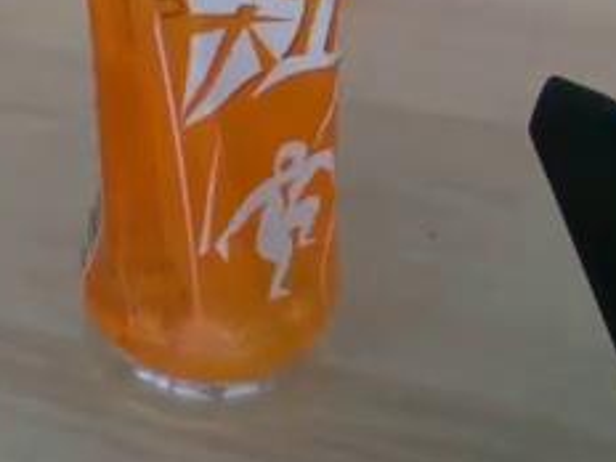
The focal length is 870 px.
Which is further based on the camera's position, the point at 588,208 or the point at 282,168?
the point at 282,168

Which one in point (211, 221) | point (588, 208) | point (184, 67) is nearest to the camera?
point (588, 208)

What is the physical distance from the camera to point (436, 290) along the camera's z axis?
280 millimetres

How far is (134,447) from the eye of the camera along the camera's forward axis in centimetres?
22.7

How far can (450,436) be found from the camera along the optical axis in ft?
0.789

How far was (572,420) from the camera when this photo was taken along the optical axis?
0.249m

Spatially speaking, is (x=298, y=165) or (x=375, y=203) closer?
(x=298, y=165)

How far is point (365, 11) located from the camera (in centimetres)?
41.4

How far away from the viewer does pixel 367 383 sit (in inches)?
9.88

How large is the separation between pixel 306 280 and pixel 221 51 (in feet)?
0.236

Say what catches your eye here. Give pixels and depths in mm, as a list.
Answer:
- orange bottle (211, 147): 176 mm

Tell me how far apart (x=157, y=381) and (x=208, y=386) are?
0.023 meters

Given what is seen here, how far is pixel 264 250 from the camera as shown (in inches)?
7.83

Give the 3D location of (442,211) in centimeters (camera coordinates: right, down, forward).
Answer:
(4.3, -0.7, 30.7)

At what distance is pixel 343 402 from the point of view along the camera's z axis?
245 millimetres

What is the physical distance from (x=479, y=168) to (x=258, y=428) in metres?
0.138

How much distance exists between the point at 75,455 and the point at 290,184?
93mm

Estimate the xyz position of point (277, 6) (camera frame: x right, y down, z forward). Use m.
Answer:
(-0.005, -0.040, 0.158)
